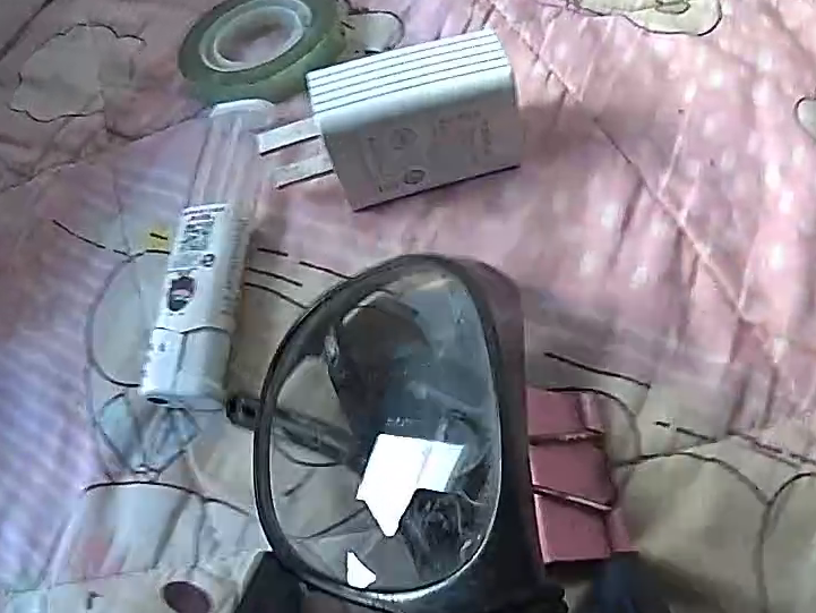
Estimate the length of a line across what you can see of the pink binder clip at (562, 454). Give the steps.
Real span ≈ 3.3 cm
Edge pixels: (547, 388), (589, 565)
Span in pixels = √((589 - 547)² + (565 - 388)²) = 182 px
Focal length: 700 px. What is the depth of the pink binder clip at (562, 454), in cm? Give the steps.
Distance = focal length × real span / span in pixels = 700 × 3.3 / 182 = 12.7 cm
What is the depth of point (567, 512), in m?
0.116
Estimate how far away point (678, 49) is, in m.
0.163
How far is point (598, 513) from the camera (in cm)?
12.0
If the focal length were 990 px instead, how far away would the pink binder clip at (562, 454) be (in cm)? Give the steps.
Distance = focal length × real span / span in pixels = 990 × 3.3 / 182 = 18.0 cm
